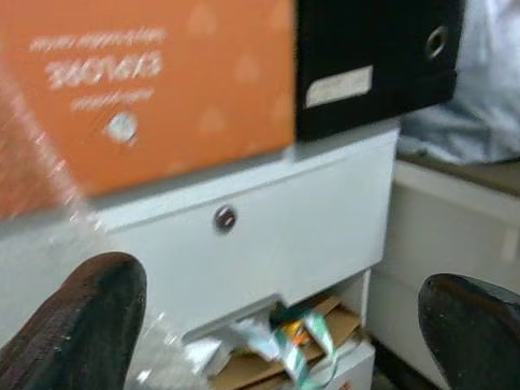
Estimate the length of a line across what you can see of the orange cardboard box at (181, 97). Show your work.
Actual span ≈ 19.2 cm
Edge pixels: (26, 97), (292, 97)
Span in pixels = 292 - 26 = 266 px
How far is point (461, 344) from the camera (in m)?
0.085
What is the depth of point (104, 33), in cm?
26.0
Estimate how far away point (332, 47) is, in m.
0.351
